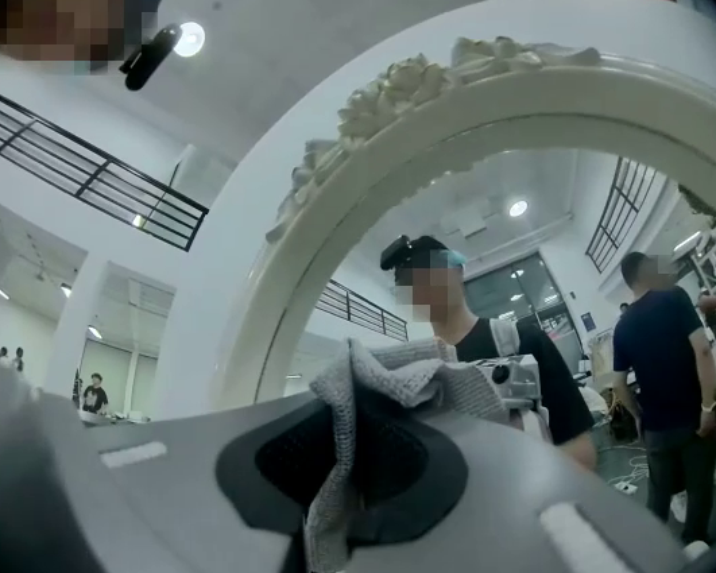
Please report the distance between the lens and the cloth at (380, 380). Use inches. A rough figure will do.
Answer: 4 inches
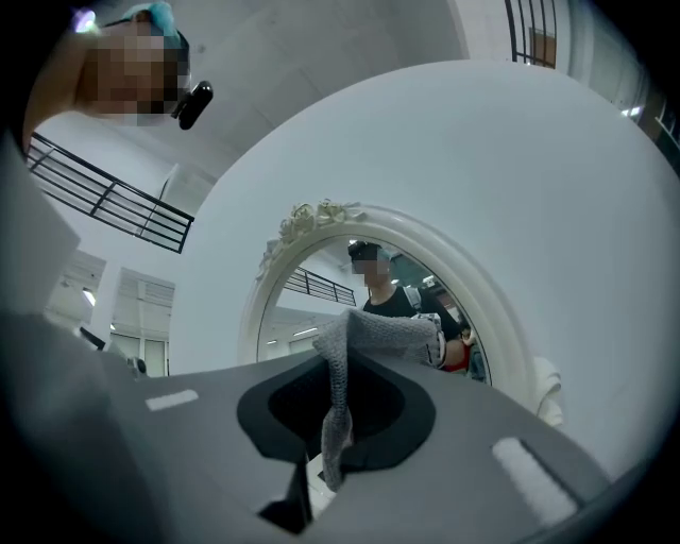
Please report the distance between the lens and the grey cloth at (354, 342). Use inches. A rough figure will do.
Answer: 4 inches
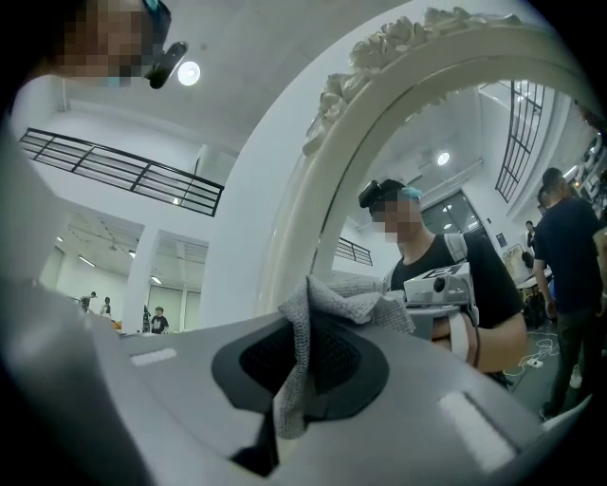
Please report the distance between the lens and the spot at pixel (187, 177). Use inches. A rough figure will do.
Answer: 84 inches
